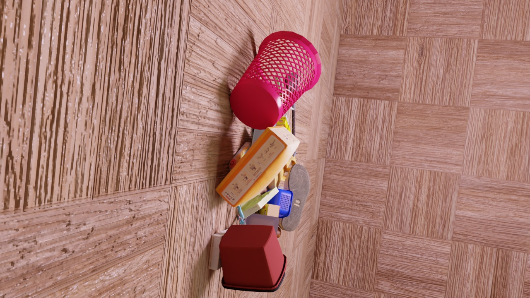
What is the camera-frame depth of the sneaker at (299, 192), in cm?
136.3
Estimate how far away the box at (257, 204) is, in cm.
113.2
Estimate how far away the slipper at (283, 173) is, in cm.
142.8
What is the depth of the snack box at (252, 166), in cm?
90.8
